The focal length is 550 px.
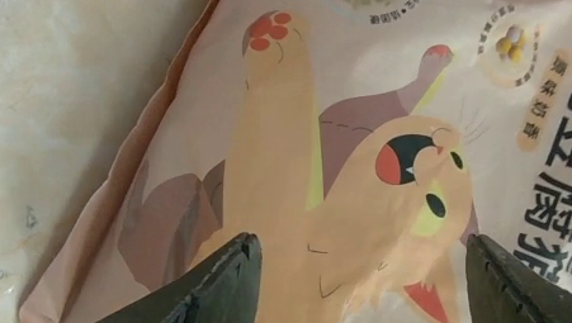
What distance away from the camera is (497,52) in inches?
9.63

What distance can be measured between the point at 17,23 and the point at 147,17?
5.6 cm

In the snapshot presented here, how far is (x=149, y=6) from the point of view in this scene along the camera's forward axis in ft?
0.82

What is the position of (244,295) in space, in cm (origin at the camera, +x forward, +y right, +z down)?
(13.0, -0.9, 3.1)

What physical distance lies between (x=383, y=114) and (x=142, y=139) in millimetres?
116

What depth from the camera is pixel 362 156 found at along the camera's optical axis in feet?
0.73

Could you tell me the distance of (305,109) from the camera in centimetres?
22.8

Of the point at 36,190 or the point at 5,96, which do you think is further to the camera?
the point at 36,190

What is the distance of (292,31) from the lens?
23.8 centimetres

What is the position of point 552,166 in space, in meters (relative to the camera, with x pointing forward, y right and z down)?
(0.245, 0.126, 0.002)

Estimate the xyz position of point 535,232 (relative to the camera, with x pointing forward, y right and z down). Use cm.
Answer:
(24.3, 11.7, 3.3)

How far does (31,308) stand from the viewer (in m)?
0.26

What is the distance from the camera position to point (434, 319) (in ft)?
0.73

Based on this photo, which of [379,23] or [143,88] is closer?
[379,23]

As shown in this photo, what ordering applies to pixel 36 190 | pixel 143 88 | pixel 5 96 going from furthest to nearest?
pixel 143 88 > pixel 36 190 > pixel 5 96

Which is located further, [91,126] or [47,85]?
[91,126]

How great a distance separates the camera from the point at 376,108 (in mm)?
228

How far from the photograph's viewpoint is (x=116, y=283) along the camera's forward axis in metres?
0.26

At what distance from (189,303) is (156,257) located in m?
0.15

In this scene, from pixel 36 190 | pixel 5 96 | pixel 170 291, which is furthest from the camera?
pixel 36 190

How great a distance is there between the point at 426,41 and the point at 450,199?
70 millimetres

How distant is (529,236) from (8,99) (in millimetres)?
224

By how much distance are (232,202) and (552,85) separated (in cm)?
15.9
